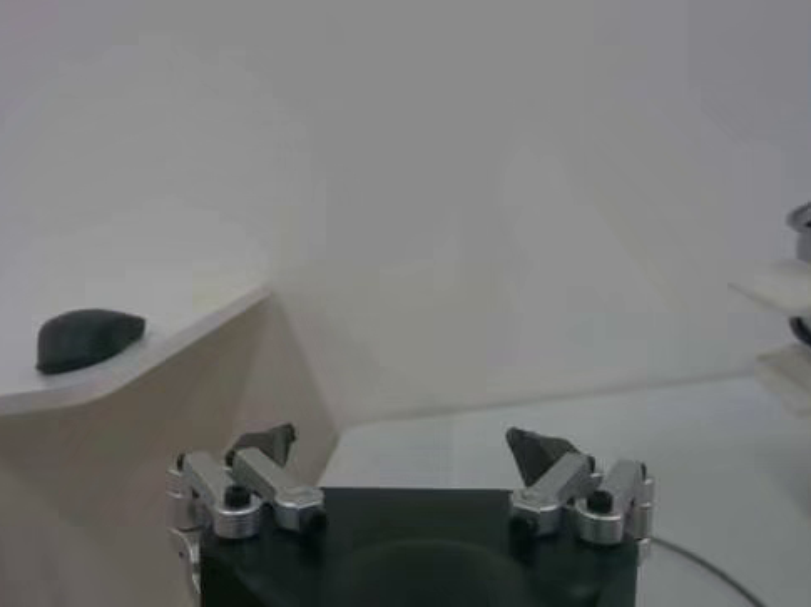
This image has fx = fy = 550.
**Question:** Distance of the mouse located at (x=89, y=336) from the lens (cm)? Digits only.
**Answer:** 43.3

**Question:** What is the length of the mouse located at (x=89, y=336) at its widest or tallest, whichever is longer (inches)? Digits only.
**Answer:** 3.5

